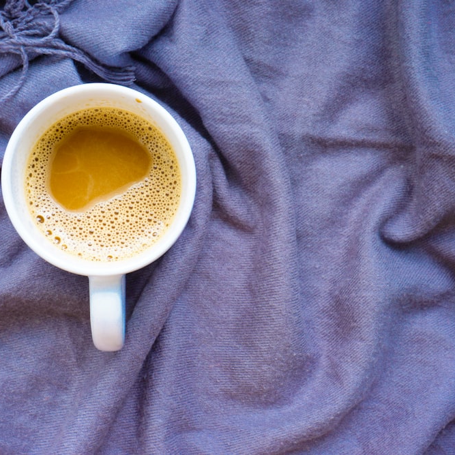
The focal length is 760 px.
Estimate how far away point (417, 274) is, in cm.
39.2
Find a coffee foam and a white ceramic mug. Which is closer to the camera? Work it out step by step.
Coffee foam: pixel (114, 213), depth ≈ 36.6 cm
White ceramic mug: pixel (93, 269), depth ≈ 33.0 cm
Depths: 33.0 < 36.6
Closer: white ceramic mug
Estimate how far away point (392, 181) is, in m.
0.395
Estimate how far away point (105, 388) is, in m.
0.371
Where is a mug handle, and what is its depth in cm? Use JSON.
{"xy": [108, 312], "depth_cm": 32.7}
